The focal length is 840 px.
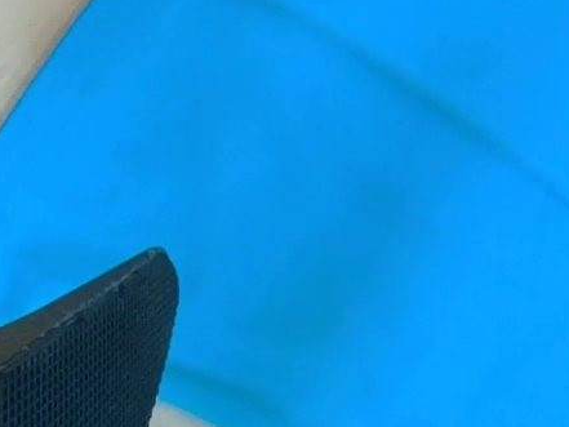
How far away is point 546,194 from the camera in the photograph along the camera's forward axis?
0.355 meters

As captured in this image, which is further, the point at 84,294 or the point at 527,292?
the point at 527,292

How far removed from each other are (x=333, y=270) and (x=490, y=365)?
3.48 inches

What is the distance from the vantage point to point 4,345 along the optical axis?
0.343ft

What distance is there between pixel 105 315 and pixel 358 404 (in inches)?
9.72

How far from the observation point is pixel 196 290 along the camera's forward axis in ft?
1.064

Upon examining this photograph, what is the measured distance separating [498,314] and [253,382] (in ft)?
0.358

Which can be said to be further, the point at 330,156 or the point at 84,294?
the point at 330,156

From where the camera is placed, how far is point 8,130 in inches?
11.66

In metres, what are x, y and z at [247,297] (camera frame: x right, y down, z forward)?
(-0.013, 0.032, 0.330)

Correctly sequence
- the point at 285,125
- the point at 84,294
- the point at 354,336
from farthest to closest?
the point at 354,336
the point at 285,125
the point at 84,294

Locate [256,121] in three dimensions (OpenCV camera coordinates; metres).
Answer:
(-0.009, -0.034, 0.316)

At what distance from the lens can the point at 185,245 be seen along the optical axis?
12.60 inches

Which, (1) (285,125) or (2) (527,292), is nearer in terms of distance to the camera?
(1) (285,125)

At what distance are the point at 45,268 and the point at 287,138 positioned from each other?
9.6 centimetres

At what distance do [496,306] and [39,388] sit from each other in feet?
0.939

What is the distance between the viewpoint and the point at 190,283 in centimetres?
32.3

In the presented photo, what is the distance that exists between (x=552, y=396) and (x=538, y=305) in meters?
0.046

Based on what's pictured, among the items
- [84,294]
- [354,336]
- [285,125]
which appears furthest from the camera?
[354,336]

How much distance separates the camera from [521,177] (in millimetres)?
350

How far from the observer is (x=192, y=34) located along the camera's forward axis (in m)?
0.304

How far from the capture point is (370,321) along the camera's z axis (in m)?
0.345

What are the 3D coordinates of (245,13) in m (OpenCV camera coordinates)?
(-0.013, -0.073, 0.307)
